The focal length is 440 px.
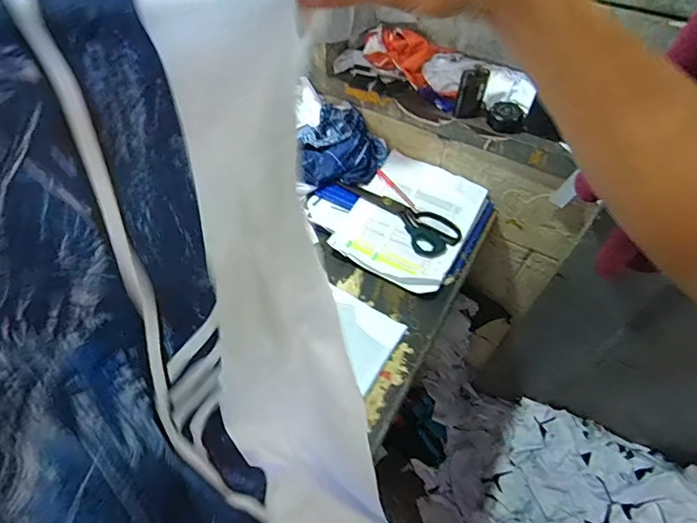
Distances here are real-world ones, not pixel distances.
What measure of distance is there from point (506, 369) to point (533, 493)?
288 millimetres

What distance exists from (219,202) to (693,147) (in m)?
0.298

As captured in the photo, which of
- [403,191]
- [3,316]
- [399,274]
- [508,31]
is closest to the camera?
[3,316]

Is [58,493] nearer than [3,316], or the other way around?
[3,316]

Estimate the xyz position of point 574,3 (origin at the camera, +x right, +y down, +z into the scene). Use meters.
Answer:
(0.128, -0.148, 0.253)

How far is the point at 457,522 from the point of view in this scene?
1249mm

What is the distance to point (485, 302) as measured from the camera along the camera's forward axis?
1.166 metres

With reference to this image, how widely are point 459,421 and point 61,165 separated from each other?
130.3cm

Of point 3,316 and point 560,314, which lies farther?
point 560,314

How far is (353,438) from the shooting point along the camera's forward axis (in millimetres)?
459

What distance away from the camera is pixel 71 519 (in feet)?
0.840

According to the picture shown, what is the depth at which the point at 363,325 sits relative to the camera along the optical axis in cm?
75.8

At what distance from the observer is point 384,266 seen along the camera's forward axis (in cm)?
80.6

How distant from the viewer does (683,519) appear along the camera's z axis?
996mm

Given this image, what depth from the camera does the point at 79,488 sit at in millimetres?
269

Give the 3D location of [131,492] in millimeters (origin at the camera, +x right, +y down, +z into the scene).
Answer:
(-152, 160, 307)

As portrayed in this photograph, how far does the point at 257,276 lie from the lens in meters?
0.365

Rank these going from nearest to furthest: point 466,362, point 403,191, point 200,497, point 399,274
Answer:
point 200,497 → point 399,274 → point 403,191 → point 466,362

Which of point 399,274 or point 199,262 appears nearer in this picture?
point 199,262

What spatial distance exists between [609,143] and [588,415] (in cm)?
108.5

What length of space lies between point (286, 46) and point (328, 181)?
1.947 feet

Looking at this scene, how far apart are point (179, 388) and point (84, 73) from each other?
23.6 cm

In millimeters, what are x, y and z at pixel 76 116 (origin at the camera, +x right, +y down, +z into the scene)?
(-134, -72, 204)
